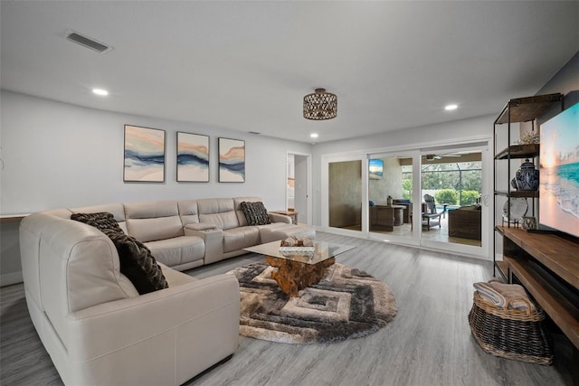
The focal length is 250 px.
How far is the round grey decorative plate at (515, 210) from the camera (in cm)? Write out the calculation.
Edges: (502, 210), (528, 210)
Physical size ≈ 29.8 cm
Apparent size = 528 - 502 = 26 px
Distance from the camera = focal length * physical size / apparent size = 250 * 29.8 / 26 = 286.5 cm
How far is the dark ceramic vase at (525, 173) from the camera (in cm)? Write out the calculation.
Edges: (526, 159), (526, 190)
Physical size ≈ 32.8 cm
Apparent size = 190 - 159 = 31 px
Distance from the camera = focal length * physical size / apparent size = 250 * 32.8 / 31 = 264.5 cm
